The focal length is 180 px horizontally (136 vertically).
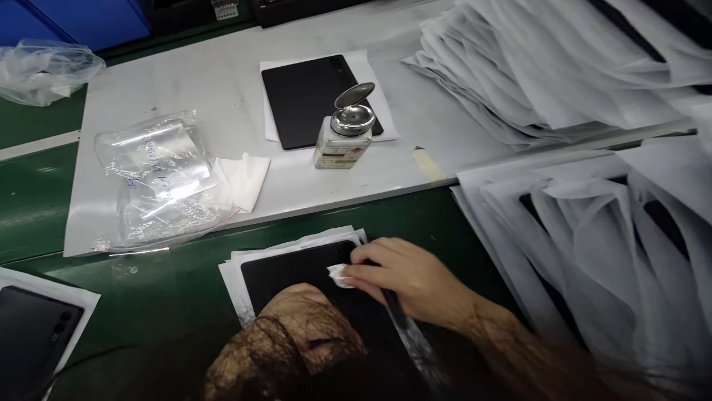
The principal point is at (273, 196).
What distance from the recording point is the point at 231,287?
0.244 m

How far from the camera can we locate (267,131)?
292 millimetres

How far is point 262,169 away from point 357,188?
142 mm

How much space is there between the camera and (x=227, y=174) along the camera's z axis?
276mm

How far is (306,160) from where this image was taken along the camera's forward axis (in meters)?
0.274

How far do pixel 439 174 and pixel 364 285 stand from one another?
21.6 centimetres

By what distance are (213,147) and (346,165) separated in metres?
0.215

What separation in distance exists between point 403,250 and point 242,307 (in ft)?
0.717

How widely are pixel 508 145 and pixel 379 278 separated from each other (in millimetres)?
306

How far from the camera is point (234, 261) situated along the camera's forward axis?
0.817 ft

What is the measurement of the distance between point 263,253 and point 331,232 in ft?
0.342

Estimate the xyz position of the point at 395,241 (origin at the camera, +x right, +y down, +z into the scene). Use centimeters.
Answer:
(13.6, 6.6, 19.6)

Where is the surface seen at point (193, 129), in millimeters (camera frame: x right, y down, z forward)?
(-139, -155, 308)

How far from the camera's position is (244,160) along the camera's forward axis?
27.7 centimetres

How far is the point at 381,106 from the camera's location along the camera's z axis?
0.280 meters

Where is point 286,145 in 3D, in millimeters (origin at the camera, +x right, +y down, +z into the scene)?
(20, -107, 279)

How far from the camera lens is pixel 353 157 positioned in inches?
8.56

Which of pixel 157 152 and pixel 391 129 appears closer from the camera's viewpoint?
pixel 157 152

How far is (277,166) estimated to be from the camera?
10.80 inches
